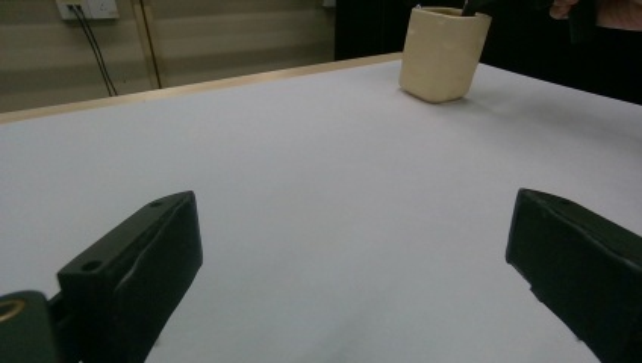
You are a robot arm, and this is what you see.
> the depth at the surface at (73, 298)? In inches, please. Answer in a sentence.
The surface at (73, 298) sits 2.2 in from the camera.
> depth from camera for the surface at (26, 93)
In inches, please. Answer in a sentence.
The surface at (26, 93) sits 43.8 in from the camera.
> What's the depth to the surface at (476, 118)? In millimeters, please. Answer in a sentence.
Seen from the camera, the surface at (476, 118) lies at a depth of 415 mm.
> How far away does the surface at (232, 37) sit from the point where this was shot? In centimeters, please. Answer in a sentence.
The surface at (232, 37) appears at a camera distance of 148.4 cm.
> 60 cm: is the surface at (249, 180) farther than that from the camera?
no
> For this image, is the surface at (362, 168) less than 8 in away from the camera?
no
